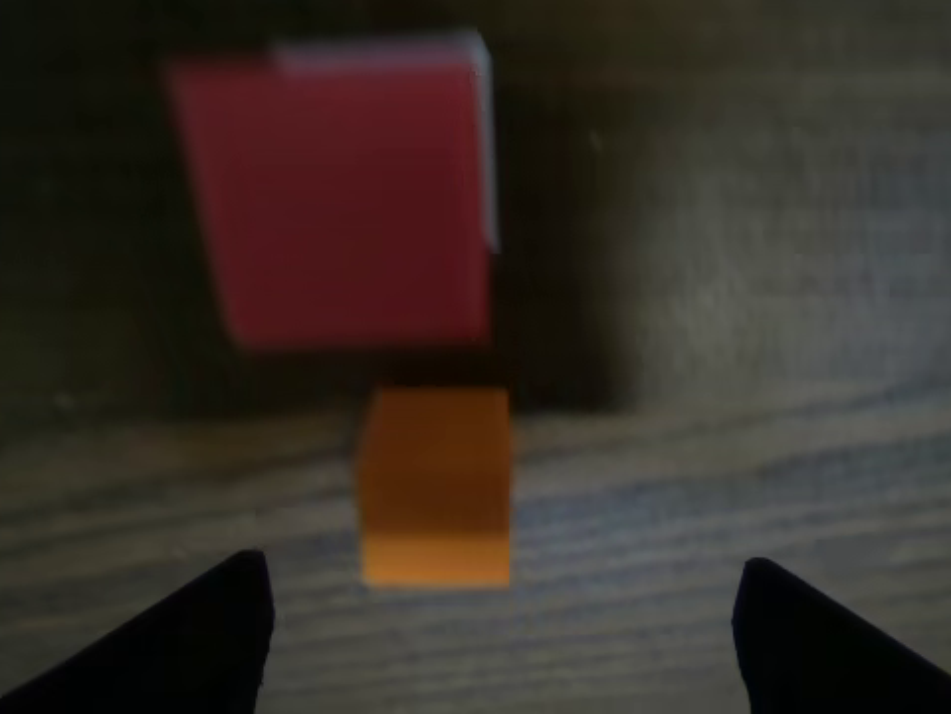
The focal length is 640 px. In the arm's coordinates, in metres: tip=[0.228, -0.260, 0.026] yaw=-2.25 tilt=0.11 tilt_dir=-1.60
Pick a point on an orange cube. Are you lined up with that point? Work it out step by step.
Orange cube: at (436, 449)
Where the gripper would land: (495, 550)
Offset right in the picture ~ -0.009 m
Offset up in the picture ~ 0.014 m
Picture right, in the arm's axes = (cos(yaw), sin(yaw)) = (cos(-2.25), sin(-2.25)) = (-0.628, -0.778)
Picture up, in the arm's axes = (-sin(yaw), cos(yaw)) = (0.778, -0.628)
Move = offset right * picture right + offset up * picture up = -0.009 * (-0.628, -0.778) + 0.014 * (0.778, -0.628) = (0.017, -0.002) m
Goal = tip + move = (0.228, -0.260) + (0.017, -0.002) = (0.245, -0.262) m
Distance to move = sqrt(0.017**2 + (-0.002)**2) = 0.017 m
Lined up (within 0.02 m)? 0.017 < 0.02, so yes
